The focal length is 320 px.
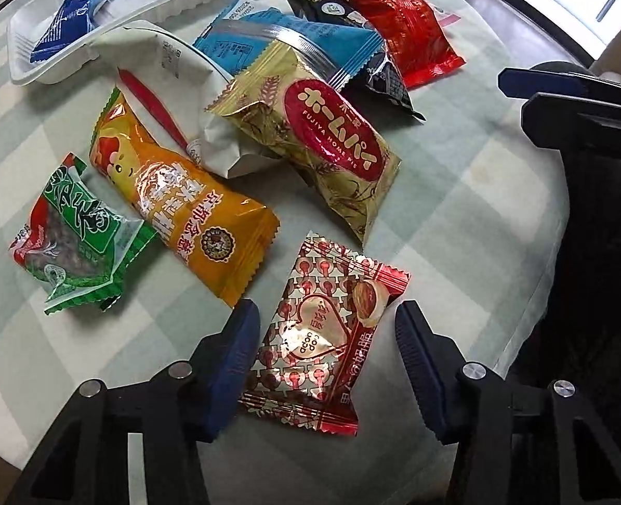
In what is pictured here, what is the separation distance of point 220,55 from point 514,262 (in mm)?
205

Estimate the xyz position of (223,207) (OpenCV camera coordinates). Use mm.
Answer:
(-36, -18, 129)

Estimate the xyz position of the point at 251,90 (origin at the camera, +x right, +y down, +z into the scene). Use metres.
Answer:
(-0.025, -0.066, 0.118)

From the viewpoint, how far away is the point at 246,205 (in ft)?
0.424

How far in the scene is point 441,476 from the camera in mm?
121

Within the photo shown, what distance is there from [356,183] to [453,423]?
0.101 metres

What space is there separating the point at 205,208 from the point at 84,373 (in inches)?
4.10

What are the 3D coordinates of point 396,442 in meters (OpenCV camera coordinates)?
(0.038, 0.089, 0.126)

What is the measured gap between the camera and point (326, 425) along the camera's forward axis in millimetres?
119

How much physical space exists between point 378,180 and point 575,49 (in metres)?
2.677

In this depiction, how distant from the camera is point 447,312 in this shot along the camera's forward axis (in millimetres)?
148

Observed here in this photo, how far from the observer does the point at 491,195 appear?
174mm

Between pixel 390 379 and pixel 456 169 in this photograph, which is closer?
pixel 390 379

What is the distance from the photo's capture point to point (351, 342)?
0.114 m

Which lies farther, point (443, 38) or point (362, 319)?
point (443, 38)

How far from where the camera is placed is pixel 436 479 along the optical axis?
0.120 metres

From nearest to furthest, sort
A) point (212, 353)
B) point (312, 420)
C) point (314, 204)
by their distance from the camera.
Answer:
point (212, 353)
point (312, 420)
point (314, 204)

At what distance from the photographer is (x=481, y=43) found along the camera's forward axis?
0.785 ft

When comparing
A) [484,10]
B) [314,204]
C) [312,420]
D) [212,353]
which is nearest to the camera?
[212,353]

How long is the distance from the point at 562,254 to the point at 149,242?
246mm

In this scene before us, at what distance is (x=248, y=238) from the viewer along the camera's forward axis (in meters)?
0.131

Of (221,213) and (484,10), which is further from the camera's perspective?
(484,10)

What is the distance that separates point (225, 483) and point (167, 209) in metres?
0.126
